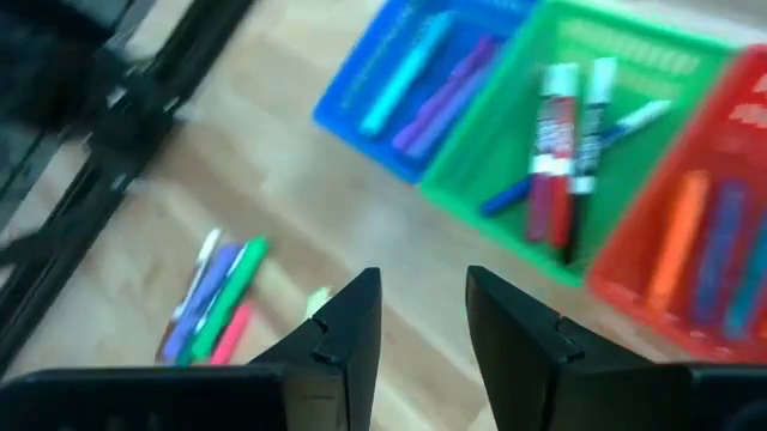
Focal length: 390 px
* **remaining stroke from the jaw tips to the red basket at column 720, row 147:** 14.1 cm
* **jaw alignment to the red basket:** 19.1 cm to the right, 1.3 cm up
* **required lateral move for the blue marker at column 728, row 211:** right
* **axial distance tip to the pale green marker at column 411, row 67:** 25.3 cm
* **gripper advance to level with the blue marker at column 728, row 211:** 11.4 cm
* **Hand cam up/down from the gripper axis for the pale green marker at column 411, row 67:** up
